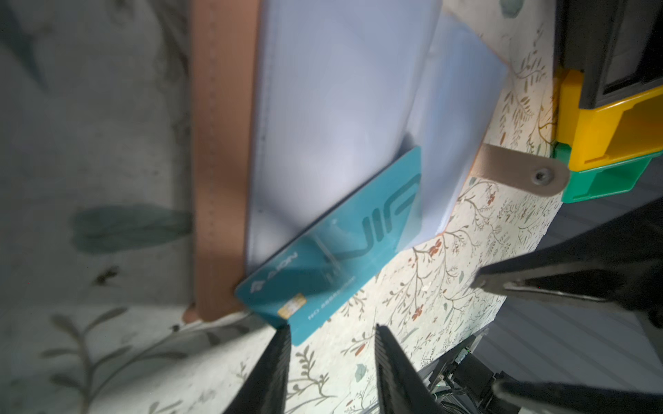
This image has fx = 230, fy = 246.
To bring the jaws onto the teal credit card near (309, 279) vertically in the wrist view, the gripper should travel 2.6 cm up.
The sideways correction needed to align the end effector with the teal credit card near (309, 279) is 0.8 cm left.
